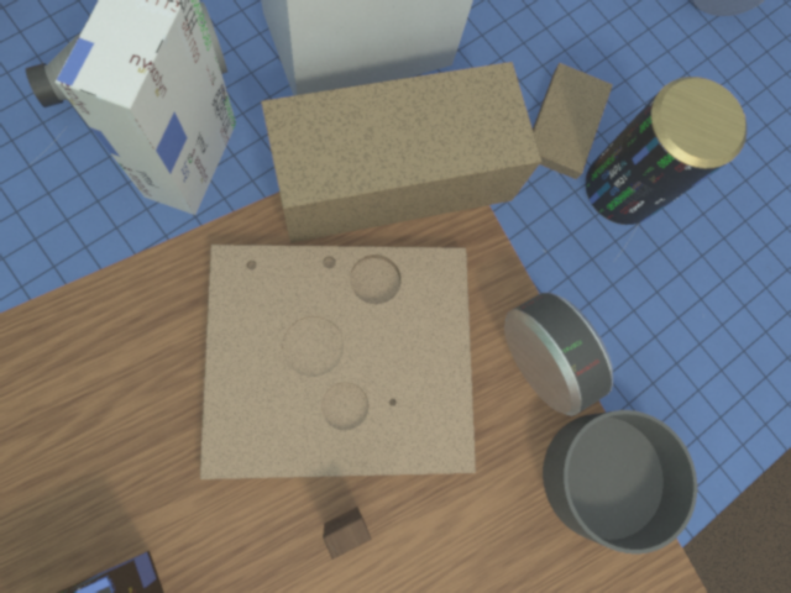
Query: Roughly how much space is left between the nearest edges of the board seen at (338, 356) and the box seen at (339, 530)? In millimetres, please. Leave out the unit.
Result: 22
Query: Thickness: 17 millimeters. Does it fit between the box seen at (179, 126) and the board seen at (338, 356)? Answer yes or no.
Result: yes
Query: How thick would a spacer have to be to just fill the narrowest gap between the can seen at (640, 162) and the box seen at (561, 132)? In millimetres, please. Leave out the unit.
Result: 5
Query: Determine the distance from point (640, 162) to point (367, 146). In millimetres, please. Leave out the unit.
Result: 190
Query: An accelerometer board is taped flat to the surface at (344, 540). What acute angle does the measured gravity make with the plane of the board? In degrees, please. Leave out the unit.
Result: 90
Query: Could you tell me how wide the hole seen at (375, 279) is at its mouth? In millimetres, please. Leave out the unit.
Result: 39
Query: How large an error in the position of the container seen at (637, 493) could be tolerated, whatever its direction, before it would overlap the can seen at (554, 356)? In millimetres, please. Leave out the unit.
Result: 9
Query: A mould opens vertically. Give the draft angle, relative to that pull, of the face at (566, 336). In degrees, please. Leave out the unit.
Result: 79
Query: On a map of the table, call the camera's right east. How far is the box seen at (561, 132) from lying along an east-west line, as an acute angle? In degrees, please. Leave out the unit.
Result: 68
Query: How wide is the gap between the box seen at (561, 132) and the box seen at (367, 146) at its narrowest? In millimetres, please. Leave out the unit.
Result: 19
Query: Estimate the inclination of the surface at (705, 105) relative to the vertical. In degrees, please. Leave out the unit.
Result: 90
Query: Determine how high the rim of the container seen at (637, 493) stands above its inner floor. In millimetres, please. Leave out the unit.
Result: 41
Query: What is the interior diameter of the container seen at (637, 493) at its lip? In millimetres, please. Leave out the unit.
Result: 89
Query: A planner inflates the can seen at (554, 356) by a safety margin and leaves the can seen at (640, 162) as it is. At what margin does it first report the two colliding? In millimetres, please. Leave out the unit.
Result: 100
